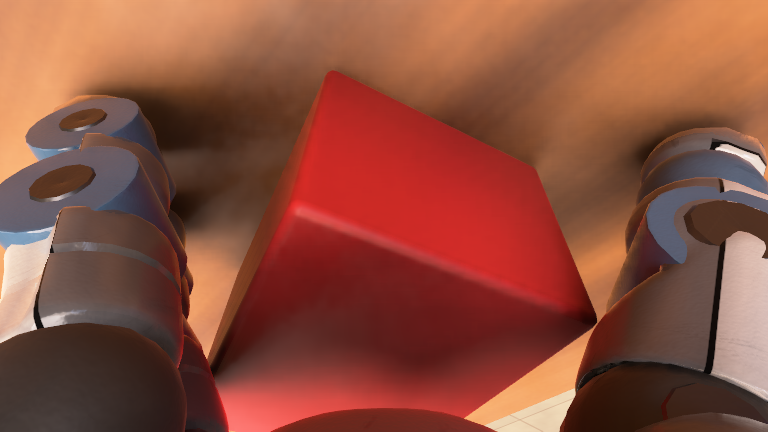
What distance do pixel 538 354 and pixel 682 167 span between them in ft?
0.162

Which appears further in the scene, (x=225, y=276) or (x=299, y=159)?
(x=225, y=276)

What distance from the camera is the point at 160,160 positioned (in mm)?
99

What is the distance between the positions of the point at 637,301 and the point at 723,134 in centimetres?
5.6

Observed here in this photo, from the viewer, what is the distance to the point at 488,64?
10.0 cm

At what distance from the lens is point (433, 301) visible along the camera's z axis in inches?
3.01

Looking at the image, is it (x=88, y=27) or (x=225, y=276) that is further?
(x=225, y=276)

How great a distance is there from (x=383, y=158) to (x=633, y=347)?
1.98 inches

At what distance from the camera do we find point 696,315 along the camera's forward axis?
0.060m

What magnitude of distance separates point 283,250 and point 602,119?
0.085 metres

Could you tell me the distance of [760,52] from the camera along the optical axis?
97 mm

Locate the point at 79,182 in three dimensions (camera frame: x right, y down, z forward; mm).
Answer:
(-48, -5, 70)

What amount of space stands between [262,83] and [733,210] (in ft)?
0.318

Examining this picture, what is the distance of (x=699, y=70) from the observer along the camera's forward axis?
0.100 meters

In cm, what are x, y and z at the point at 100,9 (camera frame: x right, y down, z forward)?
(-6.0, -4.4, 9.4)

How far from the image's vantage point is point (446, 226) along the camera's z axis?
0.254 ft

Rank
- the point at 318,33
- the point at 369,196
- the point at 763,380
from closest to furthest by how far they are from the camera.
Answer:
1. the point at 763,380
2. the point at 369,196
3. the point at 318,33

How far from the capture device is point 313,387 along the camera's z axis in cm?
9.7

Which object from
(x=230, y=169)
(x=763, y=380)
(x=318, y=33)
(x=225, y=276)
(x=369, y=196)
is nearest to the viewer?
(x=763, y=380)

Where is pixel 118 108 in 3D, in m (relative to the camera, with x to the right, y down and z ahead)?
(-0.056, -0.023, 0.093)

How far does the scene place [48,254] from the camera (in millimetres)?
59

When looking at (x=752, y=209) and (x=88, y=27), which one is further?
(x=88, y=27)

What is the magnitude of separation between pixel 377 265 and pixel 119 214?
0.040 metres
